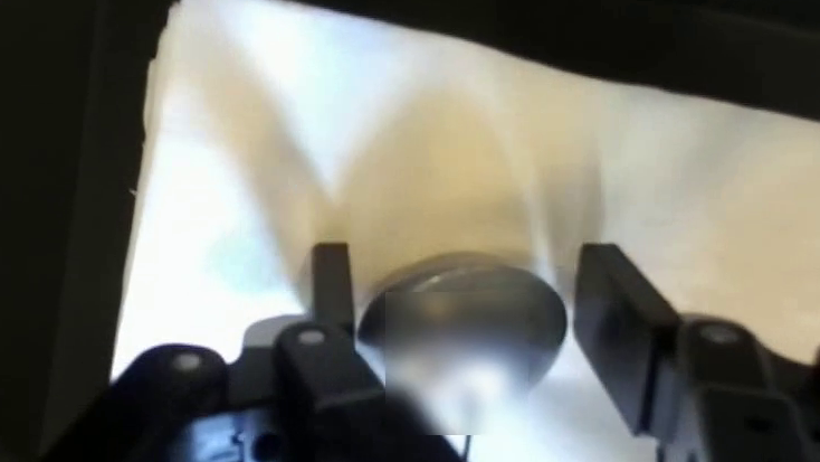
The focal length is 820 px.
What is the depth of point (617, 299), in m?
0.146
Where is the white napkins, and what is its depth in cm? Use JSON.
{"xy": [774, 226], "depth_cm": 16.9}
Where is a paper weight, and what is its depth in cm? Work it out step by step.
Location: (472, 322)
Endpoints: (403, 269), (529, 392)
Size in pixels = sqrt((529 - 403)**2 + (392 - 269)**2) = 176 px
Physical size ~ 3.5 cm
Depth = focal length * physical size / size in pixels = 820 * 3.5 / 176 = 16.3 cm
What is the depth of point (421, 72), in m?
0.158
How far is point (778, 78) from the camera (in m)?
0.211
